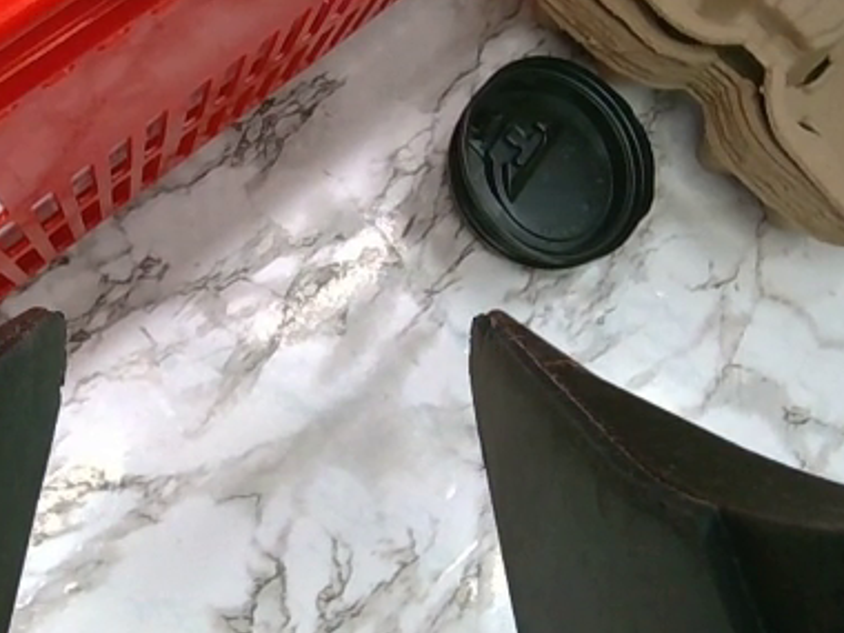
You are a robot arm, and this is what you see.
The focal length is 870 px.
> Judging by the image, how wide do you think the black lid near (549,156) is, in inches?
3.6in.
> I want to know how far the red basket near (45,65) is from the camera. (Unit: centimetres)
15.2cm.
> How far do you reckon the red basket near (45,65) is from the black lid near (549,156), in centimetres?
28.5cm.
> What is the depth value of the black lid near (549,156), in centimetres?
39.1cm.
